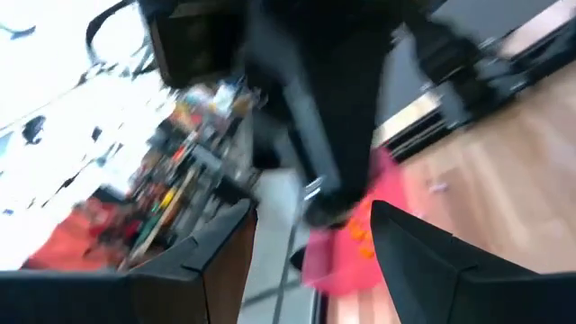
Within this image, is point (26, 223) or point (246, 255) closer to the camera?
point (246, 255)

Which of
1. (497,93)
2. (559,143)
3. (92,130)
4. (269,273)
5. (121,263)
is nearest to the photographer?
(559,143)

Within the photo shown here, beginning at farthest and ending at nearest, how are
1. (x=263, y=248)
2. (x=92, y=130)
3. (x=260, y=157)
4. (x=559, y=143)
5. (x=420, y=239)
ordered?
1. (x=92, y=130)
2. (x=263, y=248)
3. (x=559, y=143)
4. (x=260, y=157)
5. (x=420, y=239)

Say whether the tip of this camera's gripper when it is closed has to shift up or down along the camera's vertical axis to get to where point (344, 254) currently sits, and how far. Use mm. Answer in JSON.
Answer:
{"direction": "down", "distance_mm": 154}

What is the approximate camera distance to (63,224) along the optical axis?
3.067 metres

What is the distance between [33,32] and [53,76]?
499 mm

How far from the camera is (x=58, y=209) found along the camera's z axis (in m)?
3.223

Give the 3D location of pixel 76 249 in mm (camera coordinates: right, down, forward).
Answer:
(-2235, 893, 3015)

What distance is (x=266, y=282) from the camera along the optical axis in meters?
2.463

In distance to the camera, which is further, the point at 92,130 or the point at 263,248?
the point at 92,130

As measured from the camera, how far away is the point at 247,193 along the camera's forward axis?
3.741m

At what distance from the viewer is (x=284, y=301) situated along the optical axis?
208.7 centimetres

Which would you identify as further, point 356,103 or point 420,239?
point 356,103

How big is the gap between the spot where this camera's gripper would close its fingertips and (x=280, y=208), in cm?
311.9

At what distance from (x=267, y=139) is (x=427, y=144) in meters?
0.501

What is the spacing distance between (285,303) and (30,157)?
3.338m

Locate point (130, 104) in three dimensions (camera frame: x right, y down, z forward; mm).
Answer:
(-2321, -864, 4207)

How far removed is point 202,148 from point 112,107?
1.330 meters

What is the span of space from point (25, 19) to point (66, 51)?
461 mm

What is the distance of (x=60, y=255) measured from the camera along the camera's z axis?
9.618 ft

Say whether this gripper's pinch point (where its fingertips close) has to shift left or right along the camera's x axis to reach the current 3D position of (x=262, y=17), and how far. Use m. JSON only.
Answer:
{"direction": "left", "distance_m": 0.021}

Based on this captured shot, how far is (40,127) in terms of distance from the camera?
3.418 metres

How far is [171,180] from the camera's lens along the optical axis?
13.030 ft

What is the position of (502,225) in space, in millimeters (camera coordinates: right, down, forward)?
(272, 78, 368)

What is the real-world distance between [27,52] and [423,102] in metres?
4.557

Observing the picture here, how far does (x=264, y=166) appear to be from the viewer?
8.13 inches

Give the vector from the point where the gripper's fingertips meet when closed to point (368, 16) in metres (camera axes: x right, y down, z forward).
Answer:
(0.020, -0.076, 0.002)
